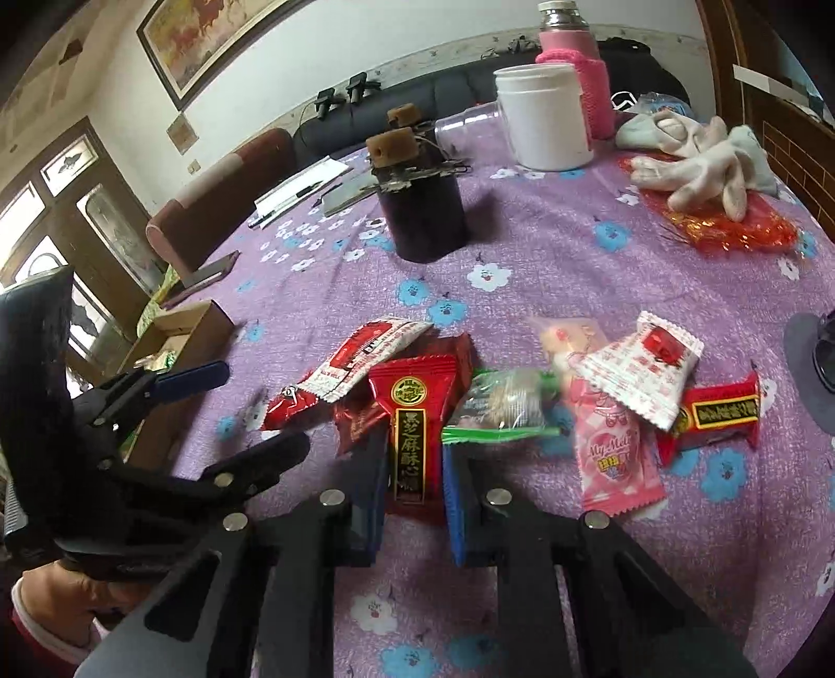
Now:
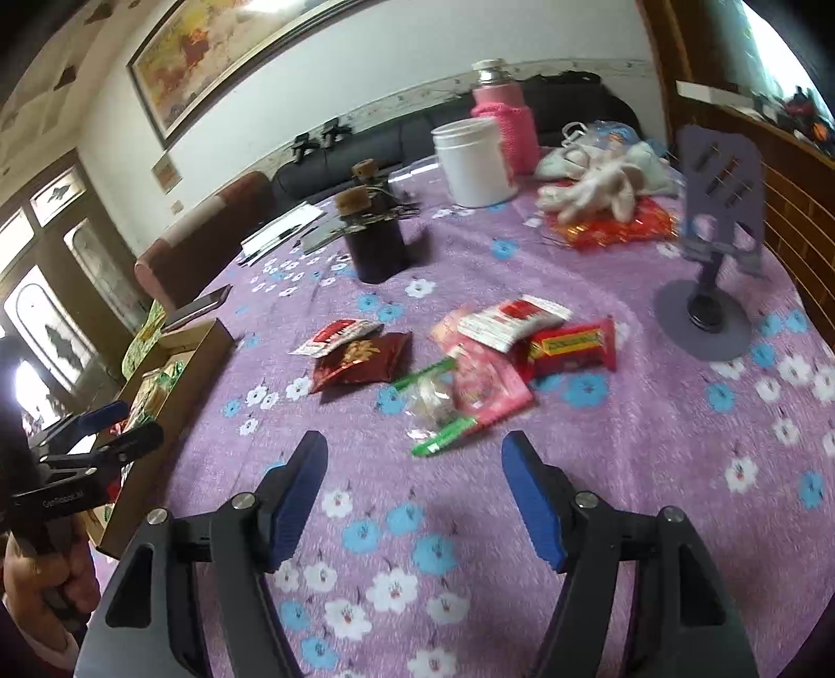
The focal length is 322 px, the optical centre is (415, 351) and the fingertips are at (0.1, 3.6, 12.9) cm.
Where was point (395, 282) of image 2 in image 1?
[451, 264]
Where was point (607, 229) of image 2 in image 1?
[727, 229]
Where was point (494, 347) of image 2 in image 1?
[650, 419]
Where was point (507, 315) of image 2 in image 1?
[658, 359]
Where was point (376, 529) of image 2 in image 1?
[430, 658]
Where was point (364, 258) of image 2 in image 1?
[407, 227]
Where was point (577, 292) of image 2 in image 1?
[714, 318]
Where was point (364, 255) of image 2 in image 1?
[407, 223]
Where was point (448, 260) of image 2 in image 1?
[526, 239]
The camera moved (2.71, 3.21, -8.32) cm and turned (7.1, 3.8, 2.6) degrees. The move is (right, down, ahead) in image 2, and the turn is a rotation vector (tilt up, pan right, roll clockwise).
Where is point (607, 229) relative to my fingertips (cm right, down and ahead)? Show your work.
In image 1: (727, 229)
Lens distortion: too large to triangulate
Depth by eye ~ 22.6 cm
Right of the camera ~ 16.5 cm
Down from the camera ~ -10.4 cm
From the fingertips = (right, down, depth) - fingertips = (16.5, -10.4, 22.6) - (0.1, 3.6, 12.9) = (16.4, -14.0, 9.7) cm
Between the fingers? no
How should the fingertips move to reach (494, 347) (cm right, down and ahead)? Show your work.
In image 1: (650, 419)
Lens distortion: too large to triangulate
Depth by eye ~ 16.5 cm
Right of the camera ~ 4.2 cm
Down from the camera ~ -0.2 cm
From the fingertips = (right, down, depth) - fingertips = (4.2, -0.2, 16.5) - (0.1, 3.6, 12.9) = (4.1, -3.8, 3.6) cm
Between the fingers? no
